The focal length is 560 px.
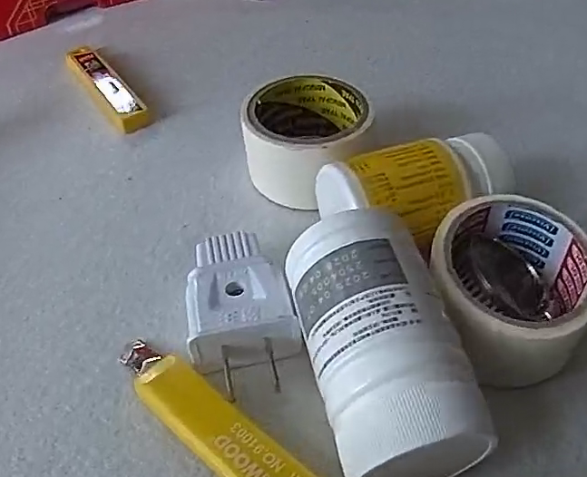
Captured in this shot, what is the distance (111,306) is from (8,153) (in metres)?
0.122

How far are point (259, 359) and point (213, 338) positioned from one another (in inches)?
0.68

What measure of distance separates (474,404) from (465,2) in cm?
30.4

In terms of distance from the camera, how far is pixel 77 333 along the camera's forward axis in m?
0.175

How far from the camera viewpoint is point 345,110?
0.216 meters

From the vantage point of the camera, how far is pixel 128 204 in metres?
0.215

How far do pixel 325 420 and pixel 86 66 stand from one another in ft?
0.752

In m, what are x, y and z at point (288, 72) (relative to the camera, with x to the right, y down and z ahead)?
(-0.001, -0.085, 0.274)

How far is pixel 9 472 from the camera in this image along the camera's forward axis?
141 millimetres

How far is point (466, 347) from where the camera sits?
149 mm

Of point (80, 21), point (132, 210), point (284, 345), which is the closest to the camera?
point (284, 345)

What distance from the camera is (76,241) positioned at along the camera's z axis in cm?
20.4

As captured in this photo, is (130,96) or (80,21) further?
(80,21)

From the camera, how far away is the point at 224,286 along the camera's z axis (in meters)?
0.166

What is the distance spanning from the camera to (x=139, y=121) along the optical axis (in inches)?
9.71

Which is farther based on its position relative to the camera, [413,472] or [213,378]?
[213,378]

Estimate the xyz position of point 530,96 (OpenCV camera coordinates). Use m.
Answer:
(0.119, -0.077, 0.261)

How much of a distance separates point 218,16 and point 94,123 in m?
0.118

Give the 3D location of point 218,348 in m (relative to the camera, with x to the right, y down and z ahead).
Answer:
(-0.021, 0.031, 0.155)

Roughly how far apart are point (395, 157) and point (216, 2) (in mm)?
228

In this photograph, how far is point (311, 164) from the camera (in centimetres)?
19.0

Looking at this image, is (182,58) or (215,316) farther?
(182,58)

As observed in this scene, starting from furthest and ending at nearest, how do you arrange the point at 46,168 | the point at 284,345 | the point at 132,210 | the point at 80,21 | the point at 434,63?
1. the point at 80,21
2. the point at 434,63
3. the point at 46,168
4. the point at 132,210
5. the point at 284,345
